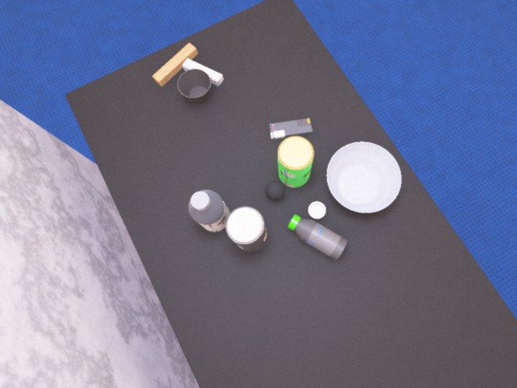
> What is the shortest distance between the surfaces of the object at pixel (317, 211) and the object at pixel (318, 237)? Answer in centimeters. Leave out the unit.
0.8
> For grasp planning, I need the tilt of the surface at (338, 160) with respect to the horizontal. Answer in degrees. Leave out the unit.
63
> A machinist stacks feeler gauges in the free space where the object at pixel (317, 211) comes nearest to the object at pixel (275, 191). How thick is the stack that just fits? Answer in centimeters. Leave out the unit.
5.6
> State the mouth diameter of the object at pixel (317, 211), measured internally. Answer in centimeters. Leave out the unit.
3.1
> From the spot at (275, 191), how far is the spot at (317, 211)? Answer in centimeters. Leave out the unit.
10.2
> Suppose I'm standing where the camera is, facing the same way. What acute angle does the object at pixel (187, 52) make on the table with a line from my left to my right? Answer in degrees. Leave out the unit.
47
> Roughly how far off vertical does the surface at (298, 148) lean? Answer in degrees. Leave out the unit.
90
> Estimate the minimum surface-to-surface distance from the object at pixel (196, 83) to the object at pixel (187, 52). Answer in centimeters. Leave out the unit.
5.1
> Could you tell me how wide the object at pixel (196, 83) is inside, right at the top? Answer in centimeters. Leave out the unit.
6.8
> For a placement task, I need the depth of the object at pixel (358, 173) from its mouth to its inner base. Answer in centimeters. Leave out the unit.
5.6
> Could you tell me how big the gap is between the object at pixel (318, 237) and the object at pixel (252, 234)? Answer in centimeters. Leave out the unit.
4.3
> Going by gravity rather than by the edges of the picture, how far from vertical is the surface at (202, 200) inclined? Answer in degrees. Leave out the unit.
89
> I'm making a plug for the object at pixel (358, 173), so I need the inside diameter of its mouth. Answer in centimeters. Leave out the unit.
14.3
